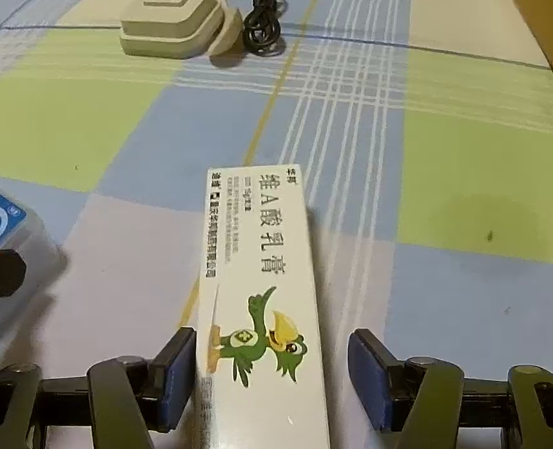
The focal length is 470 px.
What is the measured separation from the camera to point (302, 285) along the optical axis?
0.143 meters

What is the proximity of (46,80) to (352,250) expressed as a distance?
0.806 ft

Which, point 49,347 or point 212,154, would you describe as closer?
point 49,347

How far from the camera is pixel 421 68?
287 mm

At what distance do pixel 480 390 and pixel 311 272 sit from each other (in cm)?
6.9

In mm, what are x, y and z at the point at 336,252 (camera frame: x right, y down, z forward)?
(25, 12, 200)

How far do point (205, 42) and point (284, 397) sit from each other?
0.846 feet

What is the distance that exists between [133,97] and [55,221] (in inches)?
3.97

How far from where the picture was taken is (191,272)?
0.196 meters

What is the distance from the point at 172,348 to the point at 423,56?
260 mm

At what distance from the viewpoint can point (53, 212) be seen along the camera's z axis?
8.70 inches

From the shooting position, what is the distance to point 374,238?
0.669 ft

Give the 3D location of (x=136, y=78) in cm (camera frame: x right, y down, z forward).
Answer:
(-9.0, -9.4, 29.3)

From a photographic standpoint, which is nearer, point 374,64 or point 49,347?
point 49,347

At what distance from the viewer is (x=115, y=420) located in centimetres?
7.2

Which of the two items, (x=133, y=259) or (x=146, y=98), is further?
(x=146, y=98)

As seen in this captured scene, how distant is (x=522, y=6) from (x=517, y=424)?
1.235 ft

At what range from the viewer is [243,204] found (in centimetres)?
16.6

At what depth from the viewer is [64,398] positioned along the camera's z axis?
0.276ft

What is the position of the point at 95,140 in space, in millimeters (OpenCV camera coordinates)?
(-101, -47, 255)

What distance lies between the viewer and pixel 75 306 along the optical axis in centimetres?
18.7

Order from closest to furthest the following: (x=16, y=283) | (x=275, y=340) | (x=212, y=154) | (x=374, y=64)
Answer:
(x=275, y=340) → (x=16, y=283) → (x=212, y=154) → (x=374, y=64)

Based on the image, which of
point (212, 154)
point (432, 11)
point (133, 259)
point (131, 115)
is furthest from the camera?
point (432, 11)
